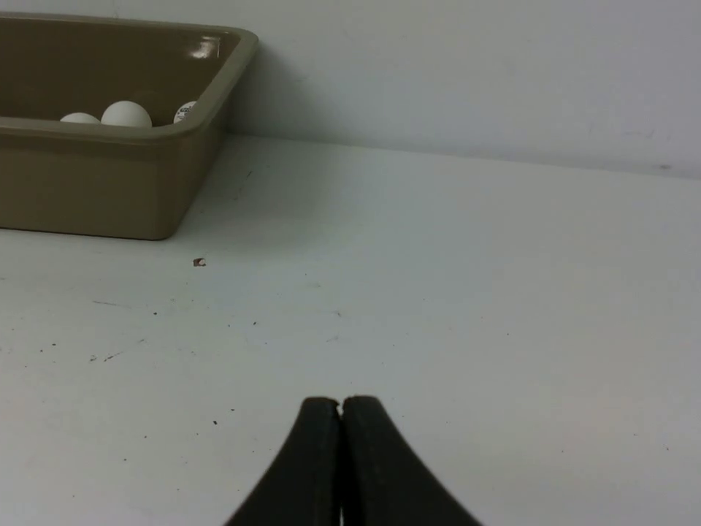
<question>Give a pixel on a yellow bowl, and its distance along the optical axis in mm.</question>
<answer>I can't answer that: there isn't a yellow bowl in the photo.</answer>
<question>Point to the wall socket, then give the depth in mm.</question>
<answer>I can't answer that: there isn't a wall socket in the photo.</answer>
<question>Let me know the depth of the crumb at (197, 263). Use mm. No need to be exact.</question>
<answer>Somewhere near 428mm.</answer>
